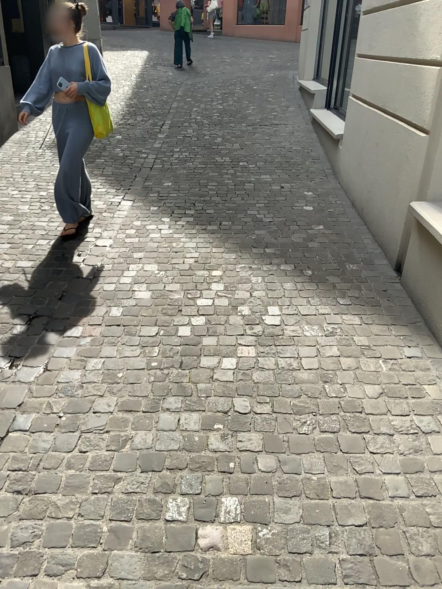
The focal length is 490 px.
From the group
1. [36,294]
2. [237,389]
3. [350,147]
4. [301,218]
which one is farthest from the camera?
[350,147]

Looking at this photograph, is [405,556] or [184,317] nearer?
[405,556]

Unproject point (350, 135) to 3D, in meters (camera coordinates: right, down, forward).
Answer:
(1.30, -1.52, 4.91)

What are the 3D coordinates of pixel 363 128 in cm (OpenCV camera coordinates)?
(129, -143, 442)

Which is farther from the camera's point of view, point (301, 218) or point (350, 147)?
point (350, 147)

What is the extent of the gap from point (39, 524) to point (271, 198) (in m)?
3.79

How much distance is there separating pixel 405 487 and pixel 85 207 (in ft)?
10.0

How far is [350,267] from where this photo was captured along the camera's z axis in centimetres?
346

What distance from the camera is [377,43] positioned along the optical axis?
411 cm

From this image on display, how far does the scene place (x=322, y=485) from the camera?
1797 millimetres

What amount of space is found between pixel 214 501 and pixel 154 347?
1.02m

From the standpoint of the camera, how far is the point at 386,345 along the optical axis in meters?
2.58

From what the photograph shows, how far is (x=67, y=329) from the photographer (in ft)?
9.04

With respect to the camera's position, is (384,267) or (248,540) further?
(384,267)

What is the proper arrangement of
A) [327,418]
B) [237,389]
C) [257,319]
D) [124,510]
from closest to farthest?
[124,510] → [327,418] → [237,389] → [257,319]

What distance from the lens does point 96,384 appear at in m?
2.31

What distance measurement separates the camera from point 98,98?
148 inches

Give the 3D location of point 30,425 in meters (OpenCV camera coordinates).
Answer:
(-0.80, 0.58, 2.07)

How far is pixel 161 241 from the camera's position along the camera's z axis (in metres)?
3.89

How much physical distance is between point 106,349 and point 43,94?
2238 mm

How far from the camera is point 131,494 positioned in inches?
69.4

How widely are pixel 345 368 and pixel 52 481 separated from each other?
141 centimetres

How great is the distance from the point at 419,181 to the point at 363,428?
1.70 metres
